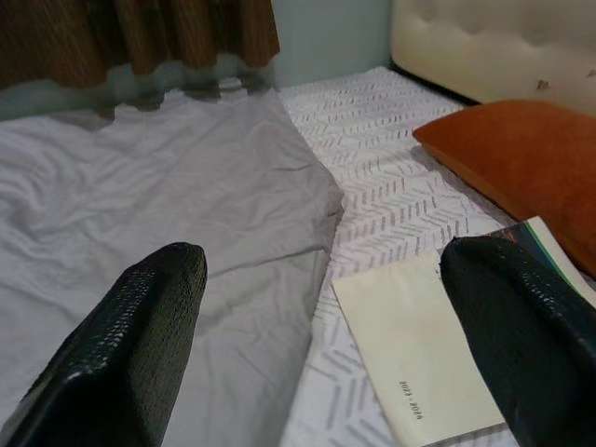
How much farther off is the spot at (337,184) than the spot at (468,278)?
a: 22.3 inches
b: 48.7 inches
a
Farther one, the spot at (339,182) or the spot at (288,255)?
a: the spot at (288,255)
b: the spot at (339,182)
b
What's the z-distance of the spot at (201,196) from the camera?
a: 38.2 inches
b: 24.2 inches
b
